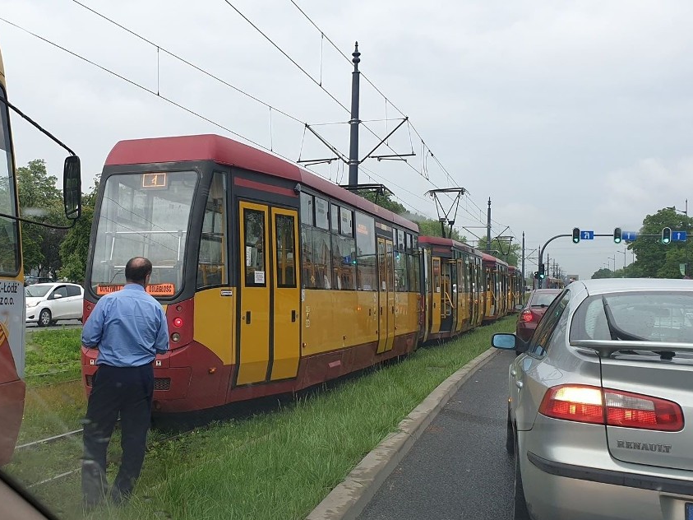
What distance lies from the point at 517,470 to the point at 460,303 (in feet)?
59.8

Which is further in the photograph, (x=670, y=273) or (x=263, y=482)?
(x=670, y=273)

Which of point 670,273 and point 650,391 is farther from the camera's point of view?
point 670,273

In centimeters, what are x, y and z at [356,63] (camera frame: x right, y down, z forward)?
(25, -492, 1855)

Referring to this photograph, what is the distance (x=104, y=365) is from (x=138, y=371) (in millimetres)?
216

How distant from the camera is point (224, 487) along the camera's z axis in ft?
15.6

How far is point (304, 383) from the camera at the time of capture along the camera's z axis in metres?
9.23

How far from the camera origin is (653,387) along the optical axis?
327cm

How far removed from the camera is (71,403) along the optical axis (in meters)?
8.84

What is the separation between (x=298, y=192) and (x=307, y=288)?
1.21 m

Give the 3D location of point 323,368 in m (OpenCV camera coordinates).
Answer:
(-0.31, 1.44, 9.85)

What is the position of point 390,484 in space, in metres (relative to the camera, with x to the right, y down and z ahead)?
(0.33, 1.70, 5.61)

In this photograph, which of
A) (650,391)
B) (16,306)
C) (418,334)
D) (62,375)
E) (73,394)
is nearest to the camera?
(650,391)

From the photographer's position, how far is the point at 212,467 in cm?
522

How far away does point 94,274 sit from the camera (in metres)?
7.82

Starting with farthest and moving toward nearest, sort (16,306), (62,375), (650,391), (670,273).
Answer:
(670,273) > (62,375) > (16,306) > (650,391)

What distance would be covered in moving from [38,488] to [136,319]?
50.1 inches

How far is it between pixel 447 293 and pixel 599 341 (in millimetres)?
17192

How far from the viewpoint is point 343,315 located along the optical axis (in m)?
10.6

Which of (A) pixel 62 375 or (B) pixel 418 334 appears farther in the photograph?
(B) pixel 418 334

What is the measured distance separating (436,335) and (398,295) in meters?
5.56

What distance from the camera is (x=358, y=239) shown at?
1177 cm

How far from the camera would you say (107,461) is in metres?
5.60
